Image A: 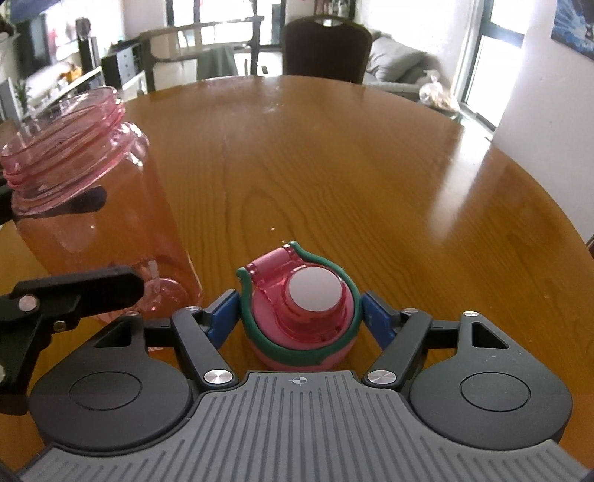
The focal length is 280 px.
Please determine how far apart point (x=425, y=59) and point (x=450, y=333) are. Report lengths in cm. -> approx. 212.9 centimeters
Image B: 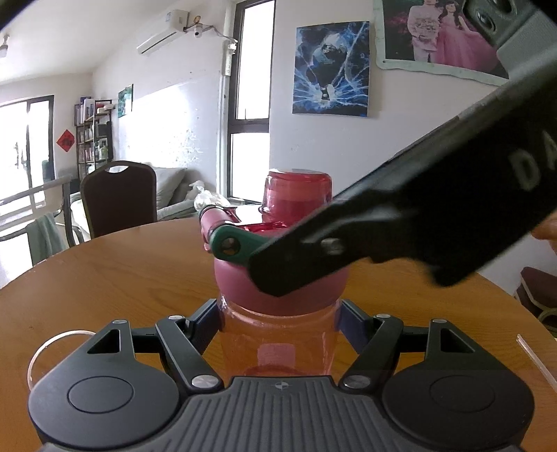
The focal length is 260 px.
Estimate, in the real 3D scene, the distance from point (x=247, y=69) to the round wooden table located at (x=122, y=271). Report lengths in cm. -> approx. 169.8 centimeters
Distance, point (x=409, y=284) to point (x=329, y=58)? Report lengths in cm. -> approx. 128.4 centimeters
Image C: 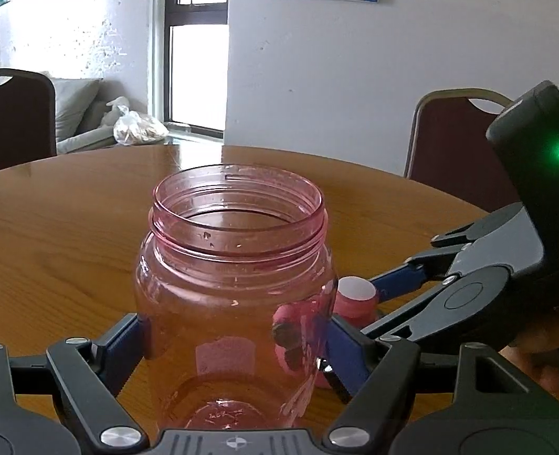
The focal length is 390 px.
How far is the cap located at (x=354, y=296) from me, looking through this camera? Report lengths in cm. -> approx. 23.3 centimeters
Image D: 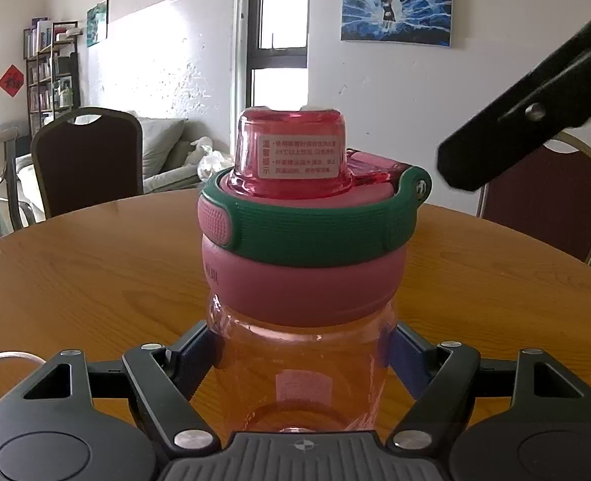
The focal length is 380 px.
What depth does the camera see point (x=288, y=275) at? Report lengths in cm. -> approx. 10.0 centimeters
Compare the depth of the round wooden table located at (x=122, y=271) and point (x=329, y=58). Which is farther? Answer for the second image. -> point (x=329, y=58)
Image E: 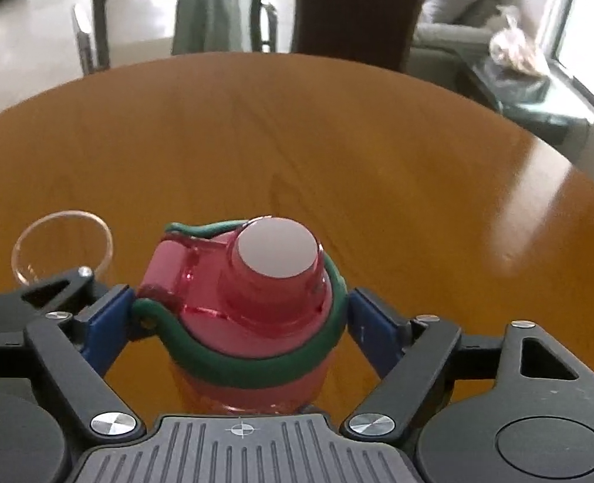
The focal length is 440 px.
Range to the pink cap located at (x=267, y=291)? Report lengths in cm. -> approx. 11.6 centimeters
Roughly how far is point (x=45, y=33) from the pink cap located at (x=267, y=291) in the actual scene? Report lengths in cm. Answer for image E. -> approx. 320.9 centimeters
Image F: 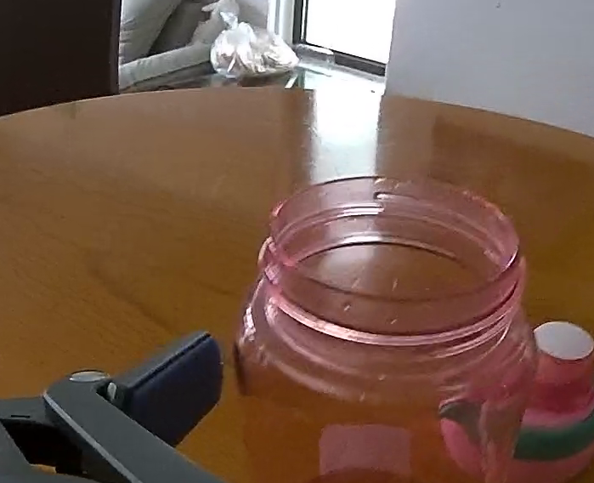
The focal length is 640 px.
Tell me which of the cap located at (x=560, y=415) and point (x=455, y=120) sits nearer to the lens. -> the cap located at (x=560, y=415)
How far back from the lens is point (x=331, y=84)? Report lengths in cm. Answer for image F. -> approx. 176.4 centimeters
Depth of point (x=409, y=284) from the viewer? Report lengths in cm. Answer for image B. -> approx. 39.8 centimeters
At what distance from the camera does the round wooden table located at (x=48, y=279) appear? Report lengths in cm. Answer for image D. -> approx. 36.7 centimeters
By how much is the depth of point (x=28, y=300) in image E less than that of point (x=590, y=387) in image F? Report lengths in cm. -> 4.7 centimeters
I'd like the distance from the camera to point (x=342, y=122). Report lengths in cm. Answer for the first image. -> approx. 38.5 centimeters
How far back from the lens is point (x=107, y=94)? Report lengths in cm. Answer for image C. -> approx. 192.2 centimeters
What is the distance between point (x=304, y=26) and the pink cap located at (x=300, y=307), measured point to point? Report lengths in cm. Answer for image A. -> approx. 119.7 centimeters
